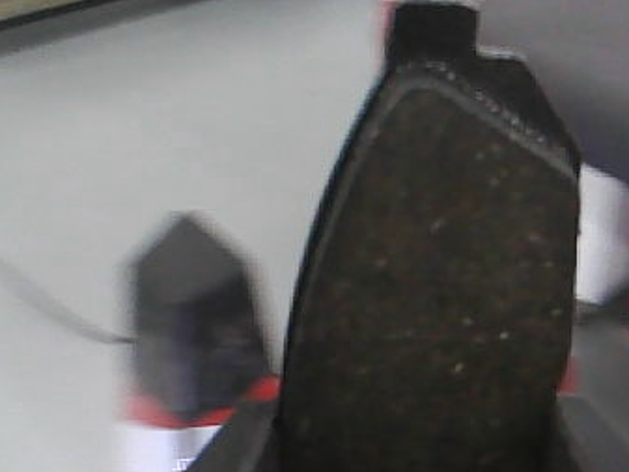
Operator: Depth comparison between point (299, 334) and point (58, 111): which is farther?
Robot: Point (58, 111).
Operator: Is point (607, 290) farther from the camera than point (348, 293), or is it the other way around?
Robot: Point (607, 290).
Operator: hey which is further back, point (49, 181) or point (605, 224)
Robot: Point (49, 181).
